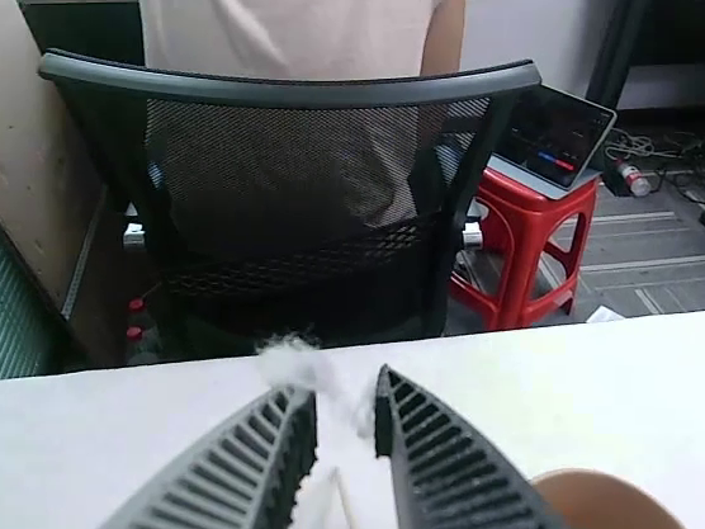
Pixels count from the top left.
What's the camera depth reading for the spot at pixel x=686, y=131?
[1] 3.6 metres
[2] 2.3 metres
[2]
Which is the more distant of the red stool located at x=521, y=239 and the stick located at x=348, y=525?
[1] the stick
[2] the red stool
[2]
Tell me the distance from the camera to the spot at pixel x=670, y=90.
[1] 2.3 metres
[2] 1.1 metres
[1]
